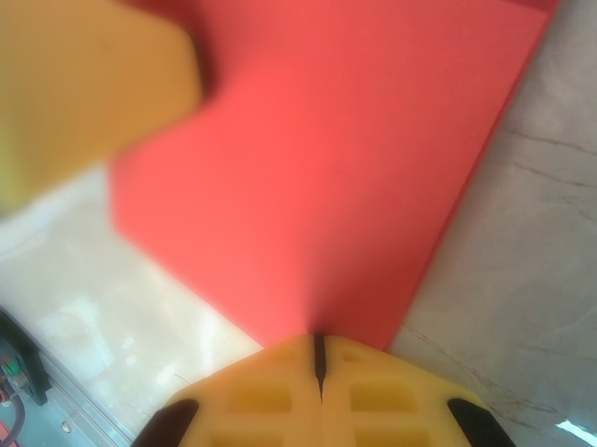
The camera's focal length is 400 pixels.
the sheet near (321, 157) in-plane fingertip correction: Left by 0.1 cm, up by 5.0 cm.
